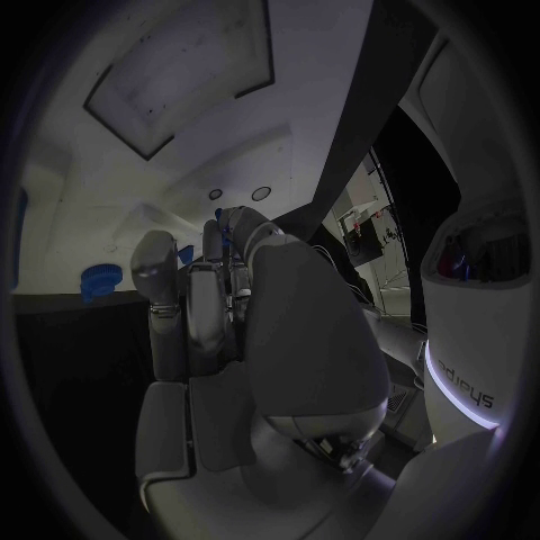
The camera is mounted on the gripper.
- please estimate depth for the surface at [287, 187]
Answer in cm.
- Approx. 16 cm
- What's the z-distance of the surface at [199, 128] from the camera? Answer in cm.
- Approx. 7 cm
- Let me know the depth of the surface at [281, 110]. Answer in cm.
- Approx. 8 cm
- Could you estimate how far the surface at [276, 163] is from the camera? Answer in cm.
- Approx. 12 cm
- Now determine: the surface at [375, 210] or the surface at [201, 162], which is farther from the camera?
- The surface at [375, 210]
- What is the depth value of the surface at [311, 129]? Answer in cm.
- Approx. 10 cm
